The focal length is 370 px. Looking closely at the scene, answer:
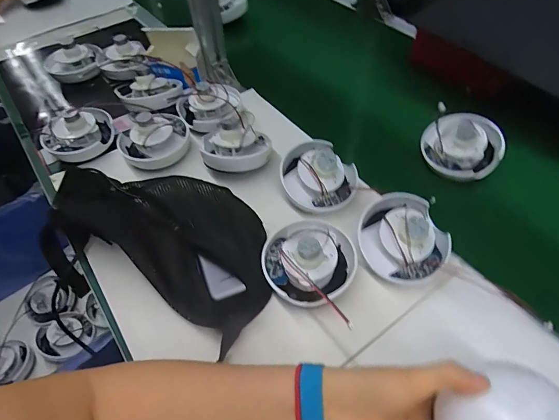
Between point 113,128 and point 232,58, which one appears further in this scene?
point 232,58

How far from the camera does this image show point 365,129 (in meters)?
1.014

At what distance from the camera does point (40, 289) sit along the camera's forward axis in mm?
787

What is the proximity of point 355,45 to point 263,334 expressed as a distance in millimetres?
773

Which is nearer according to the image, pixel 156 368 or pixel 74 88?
pixel 156 368

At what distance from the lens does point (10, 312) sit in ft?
2.745

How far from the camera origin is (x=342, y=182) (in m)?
0.488

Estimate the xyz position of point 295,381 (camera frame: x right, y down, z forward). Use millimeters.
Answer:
(14, 150, 324)

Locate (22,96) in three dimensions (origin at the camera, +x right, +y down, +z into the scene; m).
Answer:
(-0.488, -0.215, 0.710)

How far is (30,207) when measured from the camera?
0.746 meters

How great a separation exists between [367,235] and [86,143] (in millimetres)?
429

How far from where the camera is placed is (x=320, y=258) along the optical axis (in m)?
0.403

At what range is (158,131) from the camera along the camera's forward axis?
0.539 metres

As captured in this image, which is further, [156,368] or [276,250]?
[276,250]

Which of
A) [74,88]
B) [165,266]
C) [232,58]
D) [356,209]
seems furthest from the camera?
[232,58]

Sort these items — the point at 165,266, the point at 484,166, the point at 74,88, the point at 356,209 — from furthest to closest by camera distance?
the point at 74,88, the point at 484,166, the point at 356,209, the point at 165,266

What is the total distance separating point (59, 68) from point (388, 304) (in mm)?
701

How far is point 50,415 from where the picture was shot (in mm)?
275

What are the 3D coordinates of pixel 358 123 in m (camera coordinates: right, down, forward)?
(0.213, -0.232, 1.001)

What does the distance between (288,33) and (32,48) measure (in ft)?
1.834

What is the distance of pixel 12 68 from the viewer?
2.402 ft

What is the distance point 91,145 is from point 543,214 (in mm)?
653

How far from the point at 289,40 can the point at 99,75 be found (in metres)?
0.443
